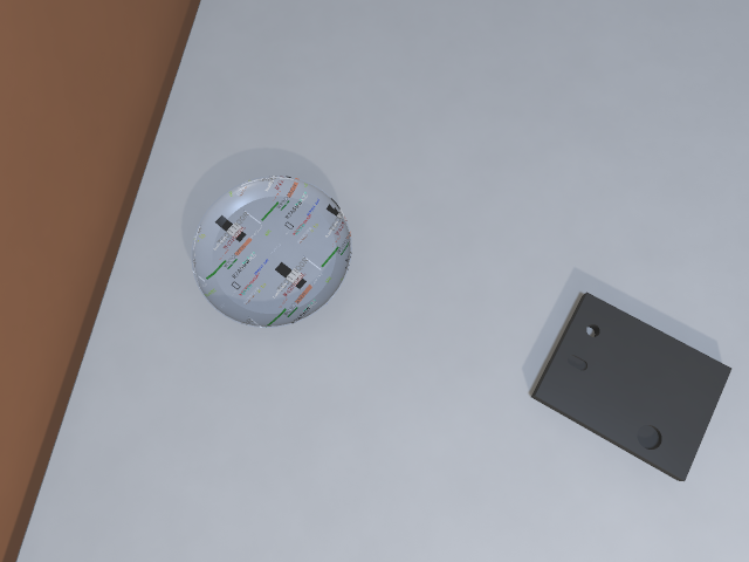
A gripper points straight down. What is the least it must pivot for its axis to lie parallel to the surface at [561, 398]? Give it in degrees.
90

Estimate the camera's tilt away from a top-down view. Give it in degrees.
17

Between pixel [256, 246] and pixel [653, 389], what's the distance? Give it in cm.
38.1

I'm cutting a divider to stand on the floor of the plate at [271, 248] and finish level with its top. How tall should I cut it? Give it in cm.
1.3

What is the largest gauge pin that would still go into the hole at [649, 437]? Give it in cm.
2.0

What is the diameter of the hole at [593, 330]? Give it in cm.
1.2

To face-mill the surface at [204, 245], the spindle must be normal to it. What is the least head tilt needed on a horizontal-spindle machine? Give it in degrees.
55

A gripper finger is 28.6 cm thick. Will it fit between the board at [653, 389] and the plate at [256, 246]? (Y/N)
N

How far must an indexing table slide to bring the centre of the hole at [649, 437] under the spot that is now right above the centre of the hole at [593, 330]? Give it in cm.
9.9

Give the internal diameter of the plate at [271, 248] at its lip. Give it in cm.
14.9

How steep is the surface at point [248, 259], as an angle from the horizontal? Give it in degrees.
0

